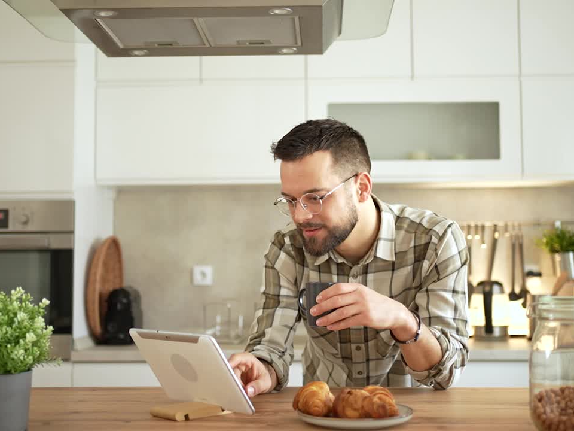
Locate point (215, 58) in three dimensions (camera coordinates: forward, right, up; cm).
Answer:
(311, -30, 66)

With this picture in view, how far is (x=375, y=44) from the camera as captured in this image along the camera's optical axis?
10.1ft

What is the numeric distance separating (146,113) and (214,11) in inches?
68.6

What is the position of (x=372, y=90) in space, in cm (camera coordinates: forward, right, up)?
(307, 36, 53)

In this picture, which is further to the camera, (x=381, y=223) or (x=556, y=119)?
(x=556, y=119)

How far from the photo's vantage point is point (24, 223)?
293 centimetres

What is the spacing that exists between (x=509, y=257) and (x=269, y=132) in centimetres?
127

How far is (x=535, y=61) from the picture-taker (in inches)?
119

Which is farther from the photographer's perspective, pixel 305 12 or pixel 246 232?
pixel 246 232

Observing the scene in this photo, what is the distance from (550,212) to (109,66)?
2092 millimetres

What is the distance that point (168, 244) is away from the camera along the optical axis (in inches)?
137

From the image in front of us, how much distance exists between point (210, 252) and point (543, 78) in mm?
1683

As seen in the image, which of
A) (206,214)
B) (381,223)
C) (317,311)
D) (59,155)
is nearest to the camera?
(317,311)

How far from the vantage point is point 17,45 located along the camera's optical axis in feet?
9.87

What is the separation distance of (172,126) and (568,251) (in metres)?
1.82

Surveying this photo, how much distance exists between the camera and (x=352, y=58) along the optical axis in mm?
3073

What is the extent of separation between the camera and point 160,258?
3.48m

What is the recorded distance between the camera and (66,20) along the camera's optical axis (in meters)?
1.58

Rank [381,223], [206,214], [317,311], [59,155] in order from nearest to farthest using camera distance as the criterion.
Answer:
[317,311]
[381,223]
[59,155]
[206,214]

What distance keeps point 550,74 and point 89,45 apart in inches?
76.2

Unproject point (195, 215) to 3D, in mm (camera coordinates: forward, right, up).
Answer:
(3487, -435, 1)

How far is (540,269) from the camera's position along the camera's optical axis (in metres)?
3.35

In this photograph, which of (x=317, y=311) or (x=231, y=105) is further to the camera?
(x=231, y=105)
